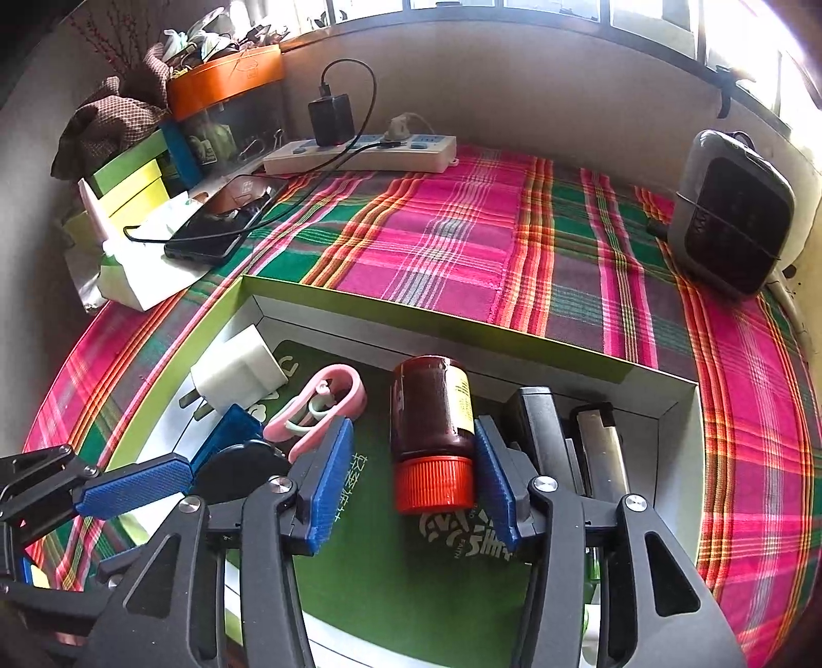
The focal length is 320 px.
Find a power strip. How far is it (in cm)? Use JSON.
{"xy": [421, 151], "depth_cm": 29.0}
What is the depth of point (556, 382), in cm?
12.7
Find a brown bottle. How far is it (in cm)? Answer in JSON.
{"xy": [432, 418], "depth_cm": 10.5}
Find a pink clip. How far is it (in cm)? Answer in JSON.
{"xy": [338, 379], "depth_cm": 13.7}
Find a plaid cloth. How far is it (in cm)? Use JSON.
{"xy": [520, 242], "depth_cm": 21.6}
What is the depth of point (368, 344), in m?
0.156
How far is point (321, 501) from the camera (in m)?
0.075
